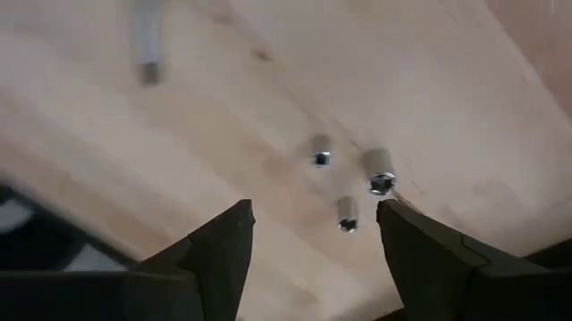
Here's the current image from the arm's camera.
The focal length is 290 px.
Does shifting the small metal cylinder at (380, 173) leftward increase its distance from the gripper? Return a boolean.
false
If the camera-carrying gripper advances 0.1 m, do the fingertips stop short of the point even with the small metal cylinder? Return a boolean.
false
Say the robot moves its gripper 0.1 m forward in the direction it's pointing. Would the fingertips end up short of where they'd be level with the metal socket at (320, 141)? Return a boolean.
false
